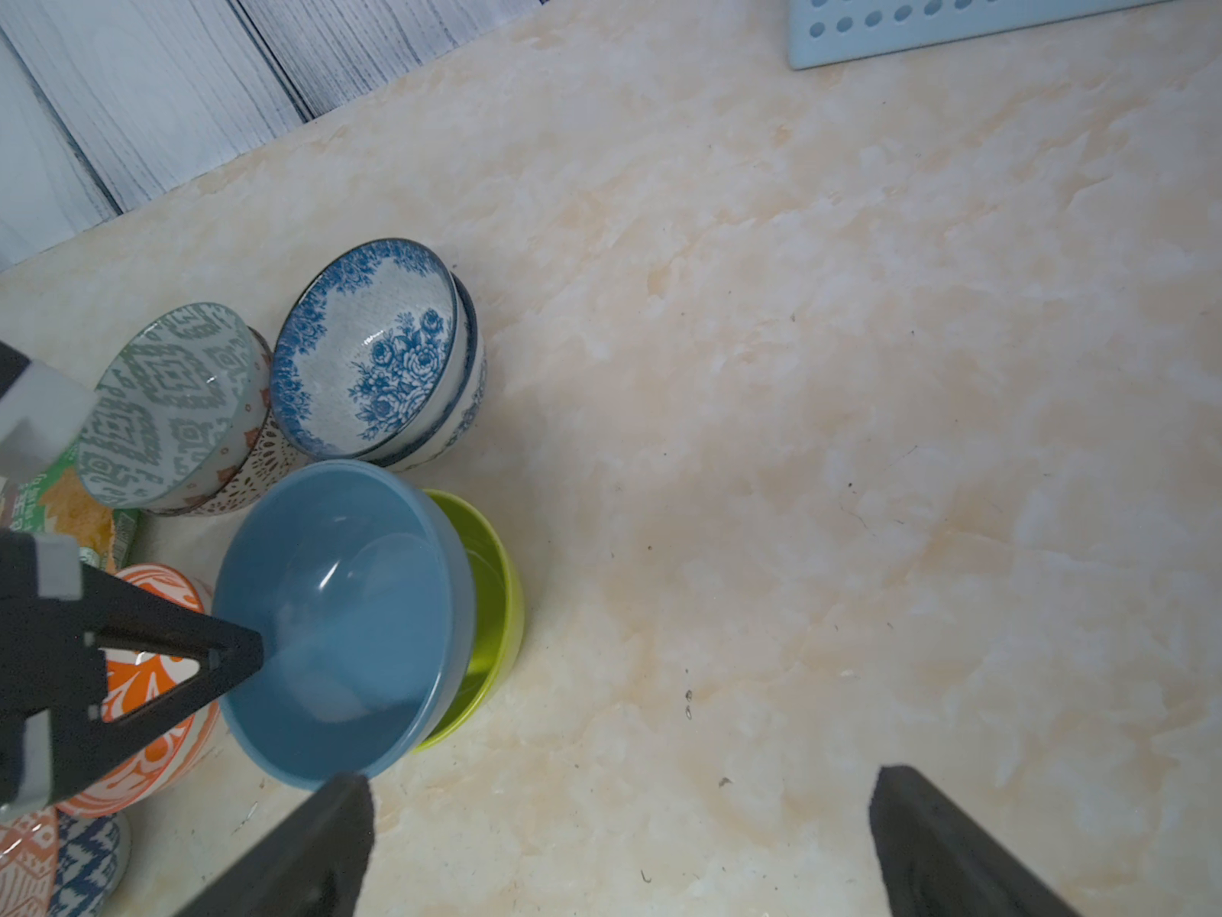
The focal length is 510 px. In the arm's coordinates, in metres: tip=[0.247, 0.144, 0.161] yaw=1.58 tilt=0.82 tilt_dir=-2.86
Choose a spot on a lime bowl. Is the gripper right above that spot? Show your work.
Lime bowl: pixel (492, 619)
Going straight down, the gripper lands at: (710, 701)
Gap right in the image ≈ -0.089 m
Gap up in the image ≈ 0.032 m
Image right, in the arm's axes = (cos(yaw), sin(yaw)) = (cos(1.58), sin(1.58)) = (-0.009, 1.000)
Image up, in the arm's axes = (-sin(yaw), cos(yaw)) = (-1.000, -0.009)
Move = gap right × image right + gap up × image up = -0.089 × (-0.009, 1.000) + 0.032 × (-1.000, -0.009) = (-0.031, -0.089) m
Target = tip + move = (0.247, 0.144) + (-0.031, -0.089) = (0.216, 0.055) m
Distance to move = √((-0.031)² + (-0.089)²) = 0.094 m
Lined up (within 0.02 m)? 0.094 ≥ 0.02, so no
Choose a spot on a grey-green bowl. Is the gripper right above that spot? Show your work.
Grey-green bowl: pixel (166, 404)
Going straight down, the gripper lands at: (710, 701)
Gap right in the image ≈ -0.311 m
Gap up in the image ≈ 0.151 m
Image right, in the arm's axes = (cos(yaw), sin(yaw)) = (cos(1.58), sin(1.58)) = (-0.009, 1.000)
Image up, in the arm's axes = (-sin(yaw), cos(yaw)) = (-1.000, -0.009)
Move = gap right × image right + gap up × image up = -0.311 × (-0.009, 1.000) + 0.151 × (-1.000, -0.009) = (-0.148, -0.312) m
Target = tip + move = (0.247, 0.144) + (-0.148, -0.312) = (0.099, -0.168) m
Distance to move = √((-0.148)² + (-0.312)²) = 0.345 m
Lined up (within 0.02 m)? 0.345 ≥ 0.02, so no
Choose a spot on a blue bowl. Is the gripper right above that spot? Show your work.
Blue bowl: pixel (339, 619)
Going straight down, the gripper lands at: (710, 701)
Gap right in the image ≈ -0.159 m
Gap up in the image ≈ 0.031 m
Image right, in the arm's axes = (cos(yaw), sin(yaw)) = (cos(1.58), sin(1.58)) = (-0.009, 1.000)
Image up, in the arm's axes = (-sin(yaw), cos(yaw)) = (-1.000, -0.009)
Move = gap right × image right + gap up × image up = -0.159 × (-0.009, 1.000) + 0.031 × (-1.000, -0.009) = (-0.030, -0.159) m
Target = tip + move = (0.247, 0.144) + (-0.030, -0.159) = (0.217, -0.015) m
Distance to move = √((-0.030)² + (-0.159)²) = 0.162 m
Lined up (within 0.02 m)? 0.162 ≥ 0.02, so no
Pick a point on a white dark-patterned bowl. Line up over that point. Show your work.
White dark-patterned bowl: pixel (261, 468)
Going straight down, the gripper lands at: (710, 701)
Gap right in the image ≈ -0.241 m
Gap up in the image ≈ 0.110 m
Image right, in the arm's axes = (cos(yaw), sin(yaw)) = (cos(1.58), sin(1.58)) = (-0.009, 1.000)
Image up, in the arm's axes = (-sin(yaw), cos(yaw)) = (-1.000, -0.009)
Move = gap right × image right + gap up × image up = -0.241 × (-0.009, 1.000) + 0.110 × (-1.000, -0.009) = (-0.108, -0.242) m
Target = tip + move = (0.247, 0.144) + (-0.108, -0.242) = (0.139, -0.098) m
Distance to move = √((-0.108)² + (-0.242)²) = 0.265 m
Lined up to begin with (within 0.02 m)? 0.265 ≥ 0.02, so no
